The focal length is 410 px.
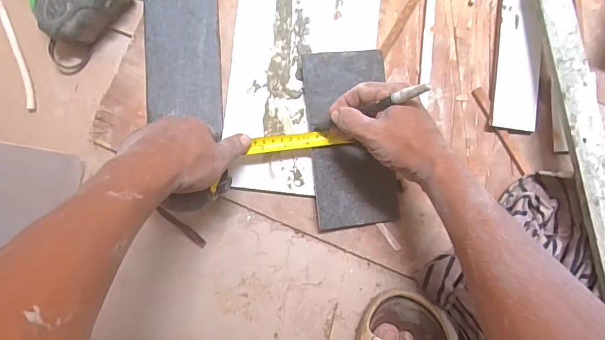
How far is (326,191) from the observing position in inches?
18.27

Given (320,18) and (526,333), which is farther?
(320,18)

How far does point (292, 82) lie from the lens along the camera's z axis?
48.1 cm

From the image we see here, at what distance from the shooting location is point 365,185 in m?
0.473

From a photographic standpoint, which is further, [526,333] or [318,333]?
[318,333]

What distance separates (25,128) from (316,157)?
1.137 ft

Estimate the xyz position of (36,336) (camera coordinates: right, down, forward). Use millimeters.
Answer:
(-132, 83, 213)

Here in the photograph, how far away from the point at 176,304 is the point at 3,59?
0.359 metres

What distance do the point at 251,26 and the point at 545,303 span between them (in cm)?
40.8

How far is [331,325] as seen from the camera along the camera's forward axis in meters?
0.486

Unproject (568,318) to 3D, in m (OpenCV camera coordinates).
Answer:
(0.174, 0.097, 0.255)

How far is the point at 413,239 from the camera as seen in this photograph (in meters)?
0.479

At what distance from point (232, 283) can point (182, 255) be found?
6.9 cm

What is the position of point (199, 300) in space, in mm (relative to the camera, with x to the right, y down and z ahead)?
(-121, 155, 494)

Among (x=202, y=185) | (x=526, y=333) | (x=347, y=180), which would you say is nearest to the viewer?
(x=526, y=333)

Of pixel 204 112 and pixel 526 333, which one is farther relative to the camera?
pixel 204 112

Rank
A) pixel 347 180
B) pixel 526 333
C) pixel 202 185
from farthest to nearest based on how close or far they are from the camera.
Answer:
pixel 347 180
pixel 202 185
pixel 526 333

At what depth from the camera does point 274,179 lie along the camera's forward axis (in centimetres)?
48.0

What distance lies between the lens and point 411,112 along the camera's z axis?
366 millimetres

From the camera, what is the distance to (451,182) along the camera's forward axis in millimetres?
338

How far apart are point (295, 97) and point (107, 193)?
251mm

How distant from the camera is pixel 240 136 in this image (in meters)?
0.437

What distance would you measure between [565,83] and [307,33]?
294mm
